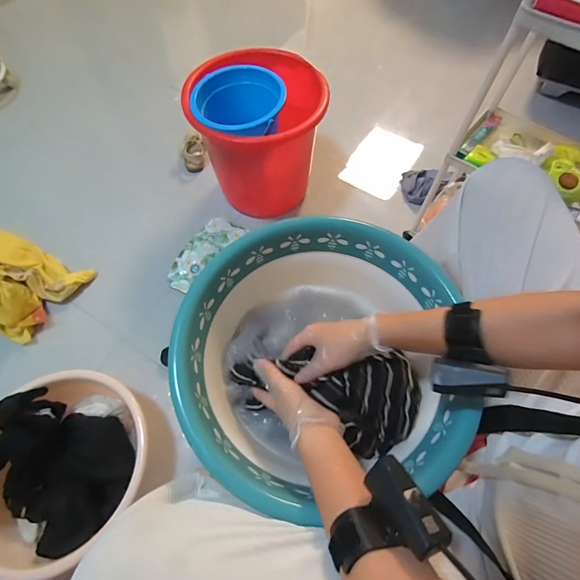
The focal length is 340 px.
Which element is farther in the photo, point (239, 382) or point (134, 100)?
point (134, 100)

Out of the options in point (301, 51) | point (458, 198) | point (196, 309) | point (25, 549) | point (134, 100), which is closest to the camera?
point (196, 309)

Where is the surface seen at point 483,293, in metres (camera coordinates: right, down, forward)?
(0.277, 0.005, 0.487)

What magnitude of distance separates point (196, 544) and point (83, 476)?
0.44 metres

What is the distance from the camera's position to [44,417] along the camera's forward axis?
24.16 inches

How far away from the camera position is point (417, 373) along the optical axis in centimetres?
49.2

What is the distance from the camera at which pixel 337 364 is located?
0.41 metres

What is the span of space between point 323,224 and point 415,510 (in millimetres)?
355

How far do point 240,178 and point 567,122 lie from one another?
1.29m

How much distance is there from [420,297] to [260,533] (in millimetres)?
350

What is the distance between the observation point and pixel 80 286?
2.855 ft

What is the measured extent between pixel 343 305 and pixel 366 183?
5.493ft

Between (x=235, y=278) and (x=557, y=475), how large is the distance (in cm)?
40.8

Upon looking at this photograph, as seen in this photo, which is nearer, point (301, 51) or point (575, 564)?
point (575, 564)

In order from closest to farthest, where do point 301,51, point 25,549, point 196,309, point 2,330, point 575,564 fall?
1. point 575,564
2. point 196,309
3. point 25,549
4. point 2,330
5. point 301,51

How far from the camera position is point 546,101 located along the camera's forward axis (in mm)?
1258

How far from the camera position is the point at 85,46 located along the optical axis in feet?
5.99

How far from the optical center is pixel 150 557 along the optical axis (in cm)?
26.5

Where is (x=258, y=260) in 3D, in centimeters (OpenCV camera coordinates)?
(-4.6, -4.3, 50.5)

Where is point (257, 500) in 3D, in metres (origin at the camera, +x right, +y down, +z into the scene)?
(-0.033, 0.214, 0.347)

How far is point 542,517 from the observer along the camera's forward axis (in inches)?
11.20

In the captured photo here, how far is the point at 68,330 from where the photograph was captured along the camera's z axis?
828 mm

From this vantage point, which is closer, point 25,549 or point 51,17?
point 25,549
